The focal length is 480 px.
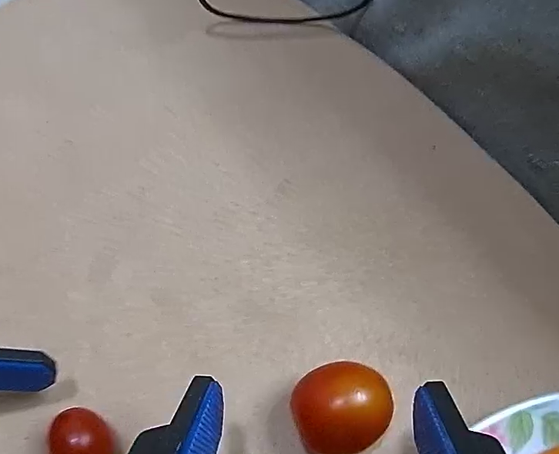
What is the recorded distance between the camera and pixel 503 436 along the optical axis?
125 mm

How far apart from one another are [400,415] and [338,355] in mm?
31

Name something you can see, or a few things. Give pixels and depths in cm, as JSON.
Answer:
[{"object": "big tomato", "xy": [342, 408], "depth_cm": 13.3}]

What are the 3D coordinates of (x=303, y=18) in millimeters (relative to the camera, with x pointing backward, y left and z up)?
(-291, -14, 138)

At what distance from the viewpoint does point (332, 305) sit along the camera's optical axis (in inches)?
7.01

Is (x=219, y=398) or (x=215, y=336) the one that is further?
(x=215, y=336)

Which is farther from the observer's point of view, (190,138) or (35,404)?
(190,138)

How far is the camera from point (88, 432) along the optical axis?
13.4 cm

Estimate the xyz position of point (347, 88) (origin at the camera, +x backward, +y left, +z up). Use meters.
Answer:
(-0.248, -0.036, 0.075)

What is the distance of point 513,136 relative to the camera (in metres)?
0.20

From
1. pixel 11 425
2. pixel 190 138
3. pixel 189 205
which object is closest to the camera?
pixel 11 425

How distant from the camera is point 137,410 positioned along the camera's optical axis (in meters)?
0.15

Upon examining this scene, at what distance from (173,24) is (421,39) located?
0.16m

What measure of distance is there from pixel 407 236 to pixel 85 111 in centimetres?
17.9

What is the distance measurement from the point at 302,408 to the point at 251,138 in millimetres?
134

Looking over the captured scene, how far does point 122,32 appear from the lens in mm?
283

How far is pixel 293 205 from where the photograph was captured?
0.669 ft

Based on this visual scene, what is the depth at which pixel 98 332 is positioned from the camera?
172 millimetres
